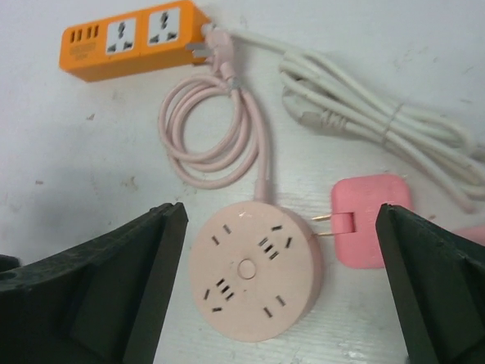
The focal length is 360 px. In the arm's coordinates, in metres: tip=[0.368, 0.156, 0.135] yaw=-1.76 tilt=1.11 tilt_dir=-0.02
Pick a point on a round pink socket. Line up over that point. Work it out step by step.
Round pink socket: pixel (259, 270)
Spot straight below the gripper: (334, 224)
Offset right in the image ≈ -0.055 m
Offset up in the image ≈ -0.034 m
Image right, in the arm's axes = (cos(yaw), sin(yaw)) = (cos(-1.76), sin(-1.76)) = (-0.188, -0.982)
Image up, in the arm's axes = (-sin(yaw), cos(yaw)) = (0.982, -0.188)
Move = offset right * image right + offset up * image up = -0.055 * (-0.188, -0.982) + (-0.034) * (0.982, -0.188) = (-0.023, 0.060) m
Goal = tip + move = (0.368, 0.156) + (-0.023, 0.060) = (0.345, 0.216) m
Distance to move = sqrt((-0.023)^2 + 0.060^2) = 0.064 m
Lined up to begin with (within 0.02 m)? 0.064 >= 0.02, so no
